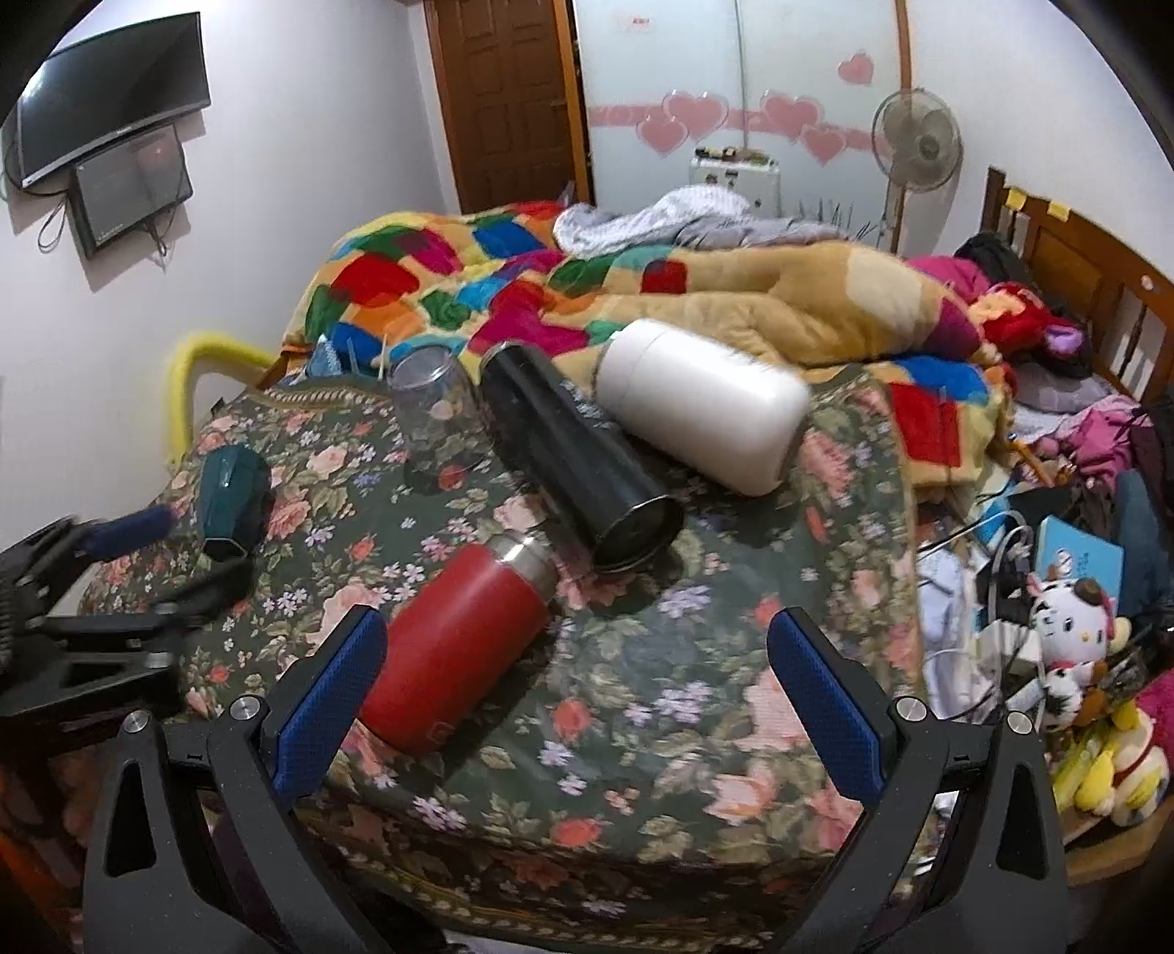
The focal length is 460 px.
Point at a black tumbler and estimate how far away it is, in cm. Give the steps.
Position in the image: (580, 461)
Endpoints: (537, 486), (605, 428)
Size in the image = √((605 - 537)² + (486 - 428)²) = 89 px
Physical size ≈ 5.4 cm
Distance = focal length × physical size / size in the image = 460 × 5.4 / 89 = 27.9 cm
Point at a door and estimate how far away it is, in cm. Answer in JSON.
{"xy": [507, 103], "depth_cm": 192.7}
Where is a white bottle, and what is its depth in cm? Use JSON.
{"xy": [704, 403], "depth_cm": 25.9}
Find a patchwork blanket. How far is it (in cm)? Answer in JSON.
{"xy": [557, 287], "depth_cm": 75.3}
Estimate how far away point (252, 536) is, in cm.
31.3
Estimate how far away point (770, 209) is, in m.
1.396
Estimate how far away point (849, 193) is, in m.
1.447
